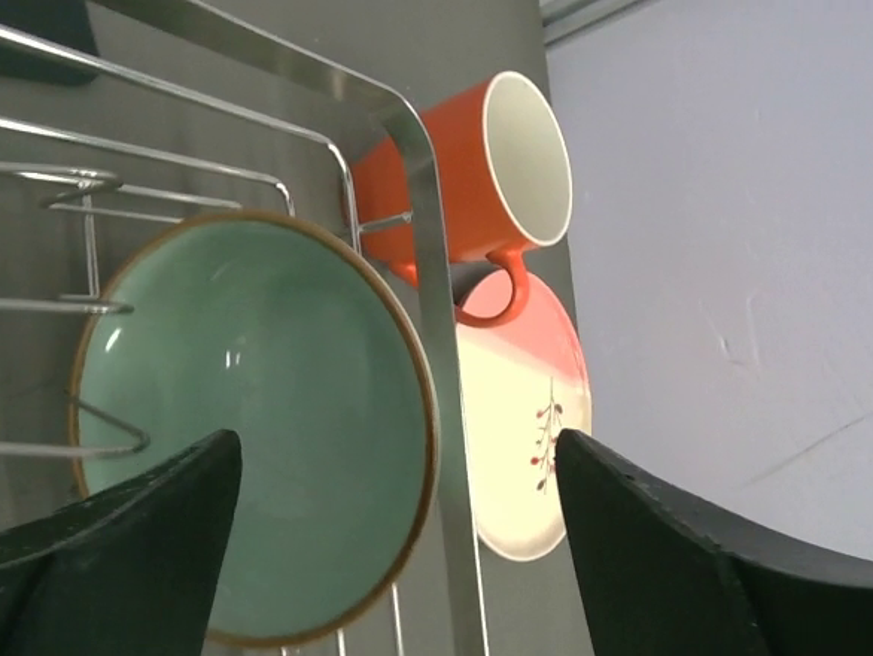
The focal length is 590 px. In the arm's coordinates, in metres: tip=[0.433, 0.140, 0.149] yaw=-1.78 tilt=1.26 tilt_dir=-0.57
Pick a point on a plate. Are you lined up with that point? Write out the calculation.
Plate: pixel (172, 366)
Where the gripper would land if lowered straight down: (318, 448)
Gap right in the image ≈ -0.026 m
Gap up in the image ≈ 0.026 m
Image right, in the arm's axes = (cos(yaw), sin(yaw)) = (cos(-1.78), sin(-1.78)) = (-0.208, -0.978)
Image up, in the arm's axes = (-sin(yaw), cos(yaw)) = (0.978, -0.208)
Move = gap right * image right + gap up * image up = -0.026 * (-0.208, -0.978) + 0.026 * (0.978, -0.208) = (0.031, 0.020) m
Target = tip + move = (0.433, 0.140) + (0.031, 0.020) = (0.464, 0.160) m
Length of the move = sqrt(0.031^2 + 0.020^2) = 0.037 m
Lined up (within 0.02 m)? 0.037 >= 0.02, so no
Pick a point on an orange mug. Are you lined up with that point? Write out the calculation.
Orange mug: pixel (490, 175)
Where the gripper would land if lowered straight down: (318, 448)
Gap right in the image ≈ 0.081 m
Gap up in the image ≈ 0.120 m
Image right, in the arm's axes = (cos(yaw), sin(yaw)) = (cos(-1.78), sin(-1.78)) = (-0.208, -0.978)
Image up, in the arm's axes = (-sin(yaw), cos(yaw)) = (0.978, -0.208)
Move = gap right * image right + gap up * image up = 0.081 * (-0.208, -0.978) + 0.120 * (0.978, -0.208) = (0.101, -0.104) m
Target = tip + move = (0.433, 0.140) + (0.101, -0.104) = (0.534, 0.036) m
Length of the move = sqrt(0.101^2 + (-0.104)^2) = 0.145 m
Lined up (within 0.02 m)? 0.145 >= 0.02, so no
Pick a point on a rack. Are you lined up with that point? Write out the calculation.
Rack: pixel (192, 21)
Where the gripper would land if lowered straight down: (318, 448)
Gap right in the image ≈ -0.057 m
Gap up in the image ≈ 0.099 m
Image right, in the arm's axes = (cos(yaw), sin(yaw)) = (cos(-1.78), sin(-1.78)) = (-0.208, -0.978)
Image up, in the arm's axes = (-sin(yaw), cos(yaw)) = (0.978, -0.208)
Move = gap right * image right + gap up * image up = -0.057 * (-0.208, -0.978) + 0.099 * (0.978, -0.208) = (0.109, 0.035) m
Target = tip + move = (0.433, 0.140) + (0.109, 0.035) = (0.542, 0.175) m
Length of the move = sqrt(0.109^2 + 0.035^2) = 0.114 m
Lined up (within 0.02 m)? 0.114 >= 0.02, so no
